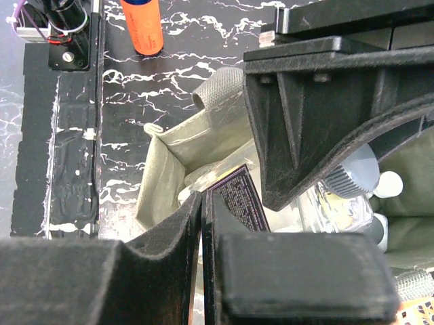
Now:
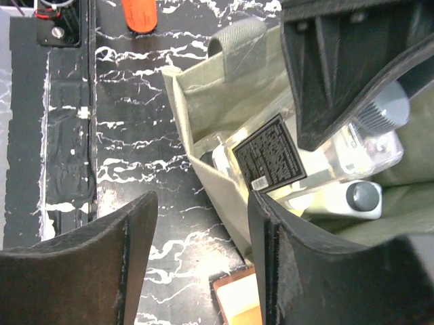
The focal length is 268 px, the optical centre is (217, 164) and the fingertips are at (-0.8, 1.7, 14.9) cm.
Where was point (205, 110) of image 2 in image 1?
[196, 149]
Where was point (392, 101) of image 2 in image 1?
[365, 159]
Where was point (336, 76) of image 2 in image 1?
[300, 135]
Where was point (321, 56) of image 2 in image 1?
[285, 113]
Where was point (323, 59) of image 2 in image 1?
[287, 117]
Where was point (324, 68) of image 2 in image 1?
[288, 126]
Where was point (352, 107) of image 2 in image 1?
[317, 170]
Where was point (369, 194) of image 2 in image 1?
[372, 228]
